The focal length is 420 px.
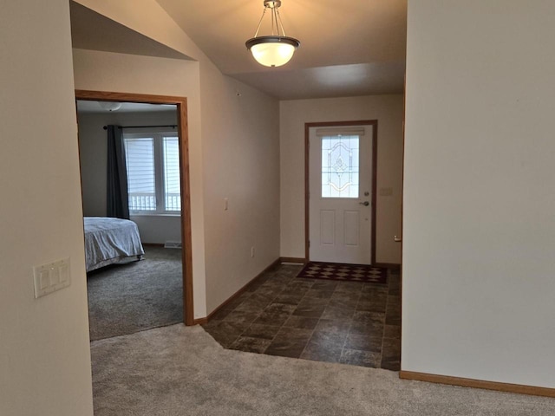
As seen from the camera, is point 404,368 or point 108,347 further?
point 108,347

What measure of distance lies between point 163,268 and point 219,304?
213 centimetres

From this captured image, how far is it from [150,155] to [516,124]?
21.3 feet

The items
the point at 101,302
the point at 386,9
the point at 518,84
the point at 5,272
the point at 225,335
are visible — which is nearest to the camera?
the point at 5,272

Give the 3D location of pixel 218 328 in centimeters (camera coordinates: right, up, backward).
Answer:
(-53, -109, -377)

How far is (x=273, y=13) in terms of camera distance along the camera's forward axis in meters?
3.18

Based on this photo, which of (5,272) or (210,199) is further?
(210,199)

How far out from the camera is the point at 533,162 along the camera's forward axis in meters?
2.55

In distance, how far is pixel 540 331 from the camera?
2615mm

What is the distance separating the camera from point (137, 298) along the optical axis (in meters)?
4.68

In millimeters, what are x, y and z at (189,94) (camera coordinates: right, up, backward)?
(-773, 1001, -3664)

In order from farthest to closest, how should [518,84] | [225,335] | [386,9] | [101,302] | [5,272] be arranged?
[101,302], [225,335], [386,9], [518,84], [5,272]

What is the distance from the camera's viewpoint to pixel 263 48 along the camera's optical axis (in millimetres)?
2711

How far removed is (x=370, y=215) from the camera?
235 inches

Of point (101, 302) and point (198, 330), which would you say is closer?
point (198, 330)

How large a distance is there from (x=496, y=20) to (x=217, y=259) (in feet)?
9.87

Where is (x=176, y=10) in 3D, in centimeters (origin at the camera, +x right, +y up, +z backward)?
(-77, 149, -316)

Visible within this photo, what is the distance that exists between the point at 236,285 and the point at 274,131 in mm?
2377

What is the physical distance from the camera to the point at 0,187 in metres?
1.31

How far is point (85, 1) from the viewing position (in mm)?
2375

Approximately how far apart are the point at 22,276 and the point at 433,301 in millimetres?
2368

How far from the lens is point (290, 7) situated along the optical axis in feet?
10.2

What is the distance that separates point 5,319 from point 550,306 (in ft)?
9.39
